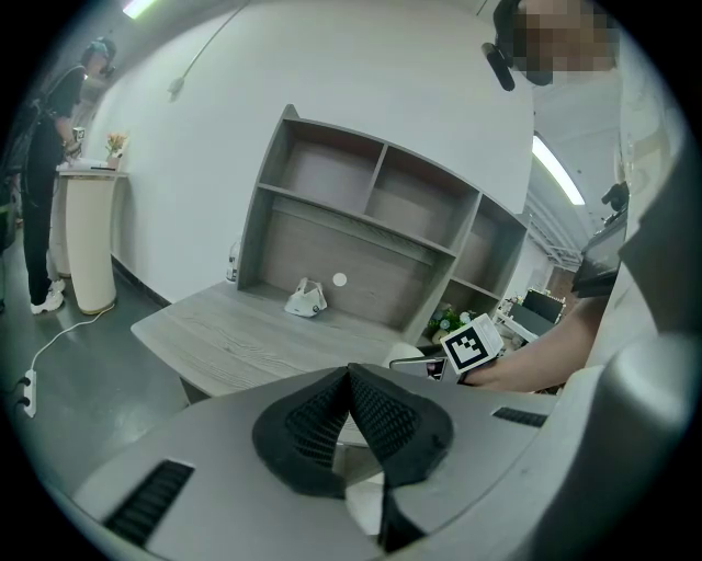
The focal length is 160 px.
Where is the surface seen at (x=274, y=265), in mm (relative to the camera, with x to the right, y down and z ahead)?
(-299, -54, 598)

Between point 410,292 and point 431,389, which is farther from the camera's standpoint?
point 410,292

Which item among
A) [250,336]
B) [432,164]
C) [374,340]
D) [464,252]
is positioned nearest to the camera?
[250,336]

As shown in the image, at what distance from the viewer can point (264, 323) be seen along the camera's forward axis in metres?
0.405

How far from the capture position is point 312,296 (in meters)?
0.505

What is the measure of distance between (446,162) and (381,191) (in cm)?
29.2

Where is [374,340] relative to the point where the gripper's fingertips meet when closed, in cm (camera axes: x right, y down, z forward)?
(6.4, 14.7, 41.3)

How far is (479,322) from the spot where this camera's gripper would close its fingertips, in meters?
0.217

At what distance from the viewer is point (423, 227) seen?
0.556m

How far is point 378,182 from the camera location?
20.40 inches

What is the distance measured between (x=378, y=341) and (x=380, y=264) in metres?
0.269

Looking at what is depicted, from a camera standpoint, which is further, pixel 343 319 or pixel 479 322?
pixel 343 319

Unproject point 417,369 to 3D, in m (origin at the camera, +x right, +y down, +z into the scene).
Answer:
(0.119, 0.166, 0.271)

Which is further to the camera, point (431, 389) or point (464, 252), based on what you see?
point (464, 252)

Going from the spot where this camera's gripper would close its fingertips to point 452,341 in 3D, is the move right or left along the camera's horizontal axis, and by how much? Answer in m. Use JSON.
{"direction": "right", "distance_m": 0.152}

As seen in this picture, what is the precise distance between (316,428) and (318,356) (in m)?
0.338

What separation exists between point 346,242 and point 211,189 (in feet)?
2.133

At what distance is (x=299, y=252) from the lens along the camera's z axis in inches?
23.03

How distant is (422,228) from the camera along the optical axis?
0.557 metres

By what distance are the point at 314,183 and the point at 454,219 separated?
50.5cm

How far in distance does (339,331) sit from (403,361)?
0.816 ft

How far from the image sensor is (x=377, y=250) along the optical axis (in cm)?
57.8

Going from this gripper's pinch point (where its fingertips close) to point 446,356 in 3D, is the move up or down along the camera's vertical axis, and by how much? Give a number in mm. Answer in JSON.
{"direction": "down", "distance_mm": 74}

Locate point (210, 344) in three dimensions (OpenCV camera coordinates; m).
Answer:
(-0.297, 0.136, 0.268)

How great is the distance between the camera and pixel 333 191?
0.527 metres

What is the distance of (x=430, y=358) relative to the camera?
0.258 metres

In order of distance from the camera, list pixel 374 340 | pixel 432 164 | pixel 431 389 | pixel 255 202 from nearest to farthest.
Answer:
pixel 431 389 < pixel 432 164 < pixel 255 202 < pixel 374 340
